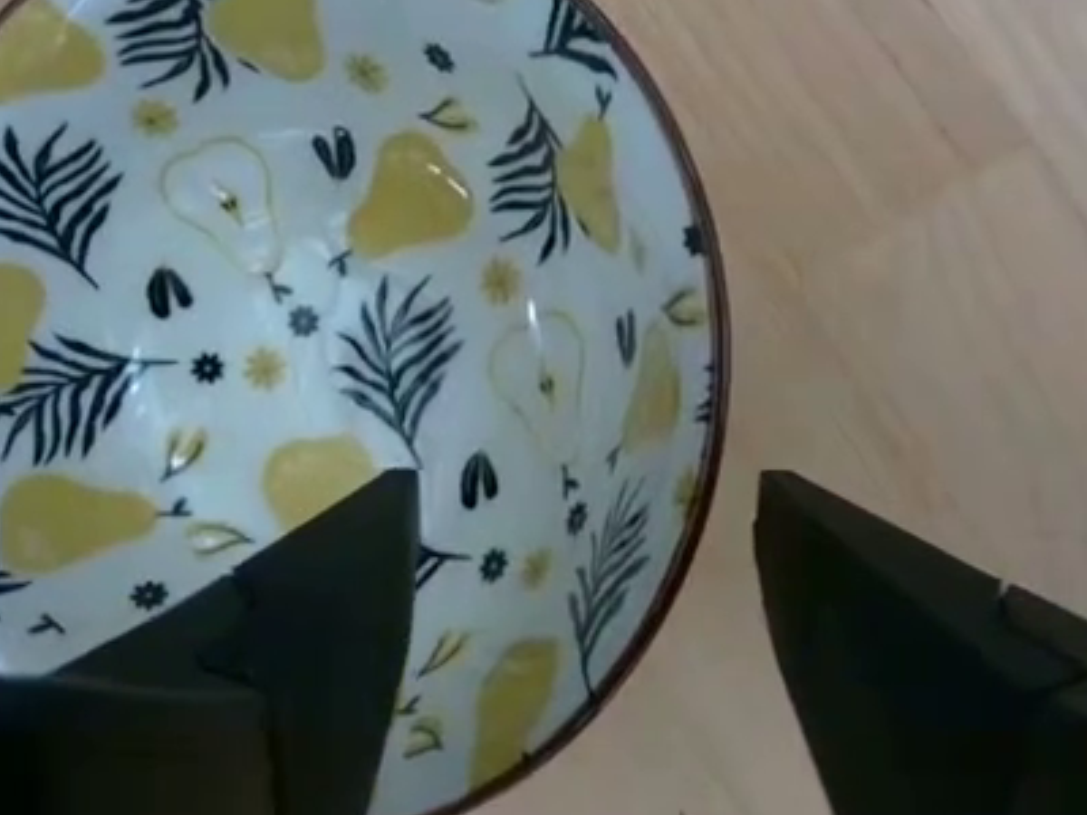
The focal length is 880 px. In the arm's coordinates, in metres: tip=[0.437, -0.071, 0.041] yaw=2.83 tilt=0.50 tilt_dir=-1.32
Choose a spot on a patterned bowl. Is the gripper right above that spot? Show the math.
Patterned bowl: pixel (300, 232)
Going straight down, the gripper lands at: (601, 509)
Gap right in the picture ≈ -0.057 m
Gap up in the picture ≈ 0.045 m
Picture right, in the arm's axes = (cos(yaw), sin(yaw)) = (cos(2.83), sin(2.83)) = (-0.952, 0.307)
Picture up, in the arm's axes = (-sin(yaw), cos(yaw)) = (-0.307, -0.952)
Move = gap right × picture right + gap up × picture up = -0.057 × (-0.952, 0.307) + 0.045 × (-0.307, -0.952) = (0.040, -0.060) m
Target = tip + move = (0.437, -0.071) + (0.040, -0.060) = (0.477, -0.131) m
Distance to move = √(0.040² + (-0.060)²) = 0.072 m
Lined up (within 0.02 m)? 0.072 ≥ 0.02, so no
